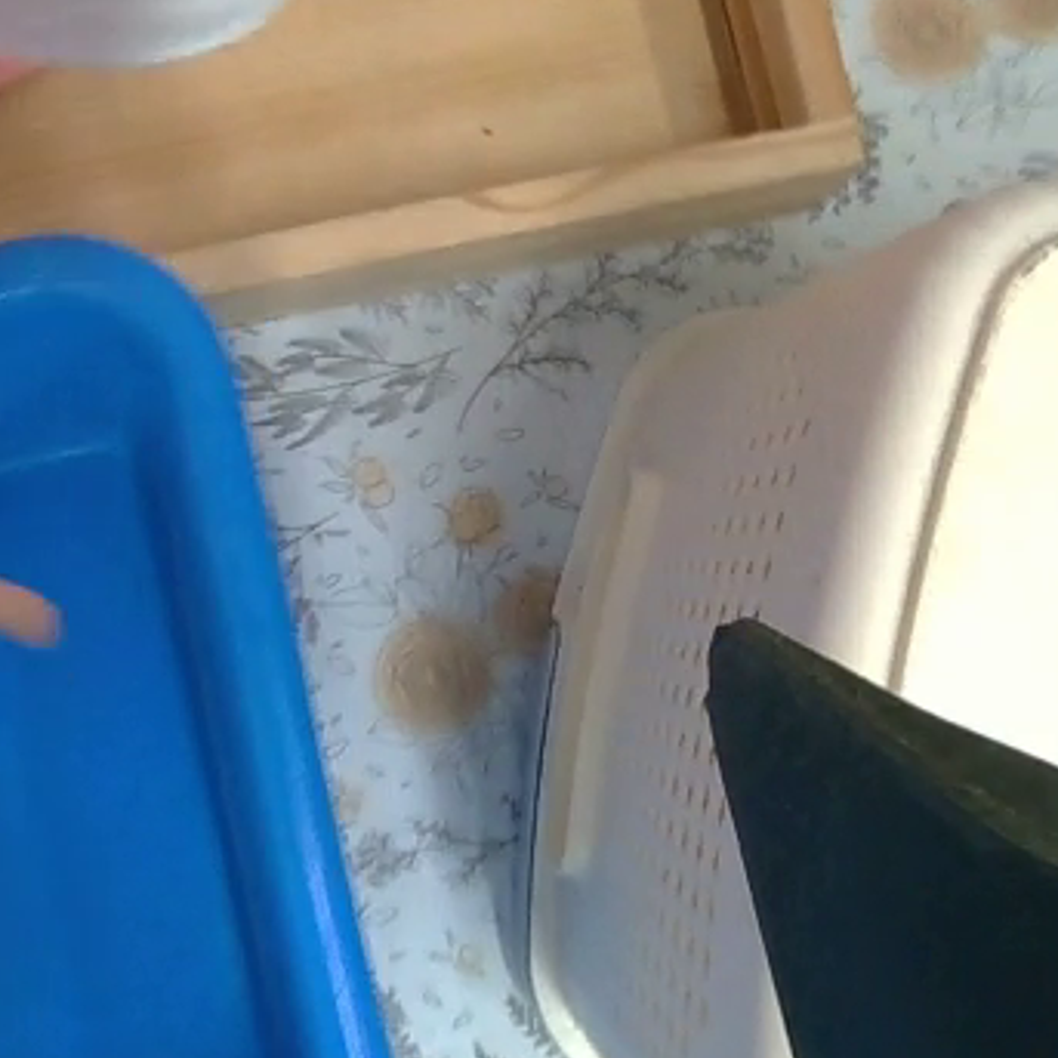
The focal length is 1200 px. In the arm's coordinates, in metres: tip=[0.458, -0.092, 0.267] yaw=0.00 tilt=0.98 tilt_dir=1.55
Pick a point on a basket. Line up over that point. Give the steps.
Basket: pixel (1025, 467)
Where the gripper would land: (332, 623)
Gap right in the image ≈ 0.123 m
Gap up in the image ≈ 0.029 m
Image right, in the arm's axes = (cos(yaw), sin(yaw)) = (cos(0.00), sin(0.00)) = (1.000, 0.000)
Image up, in the arm's axes = (-sin(yaw), cos(yaw)) = (0.000, 1.000)
Move = gap right × image right + gap up × image up = 0.123 × (1.000, 0.000) + 0.029 × (0.000, 1.000) = (0.123, 0.029) m
New position = tip + move = (0.458, -0.092) + (0.123, 0.029) = (0.581, -0.063) m
Distance to move = √(0.123² + 0.029²) = 0.126 m
Already lined up (within 0.02 m)? 0.126 ≥ 0.02, so no
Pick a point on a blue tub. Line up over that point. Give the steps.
Blue tub: pixel (140, 1028)
Where the gripper would land: (332, 623)
Gap right in the image ≈ -0.064 m
Gap up in the image ≈ -0.134 m
Image right, in the arm's axes = (cos(yaw), sin(yaw)) = (cos(0.00), sin(0.00)) = (1.000, 0.000)
Image up, in the arm's axes = (-sin(yaw), cos(yaw)) = (0.000, 1.000)
Move = gap right × image right + gap up × image up = -0.064 × (1.000, 0.000) + (-0.134) × (0.000, 1.000) = (-0.064, -0.134) m
New position = tip + move = (0.458, -0.092) + (-0.064, -0.134) = (0.394, -0.226) m
Distance to move = √((-0.064)² + (-0.134)²) = 0.148 m
Already lined up (within 0.02 m)? 0.148 ≥ 0.02, so no
